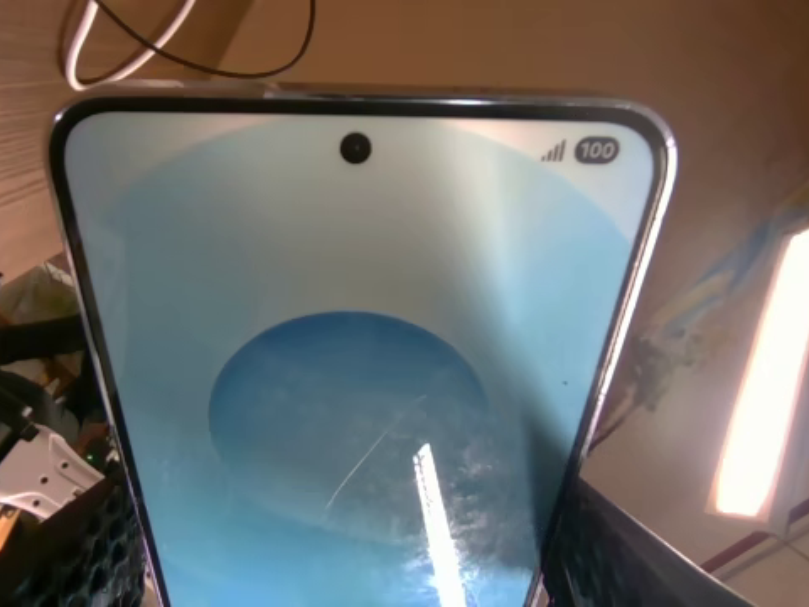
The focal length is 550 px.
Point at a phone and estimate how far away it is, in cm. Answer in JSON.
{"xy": [358, 258], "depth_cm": 6.7}
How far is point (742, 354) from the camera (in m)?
2.049
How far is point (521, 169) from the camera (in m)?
0.062
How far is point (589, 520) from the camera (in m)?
0.074
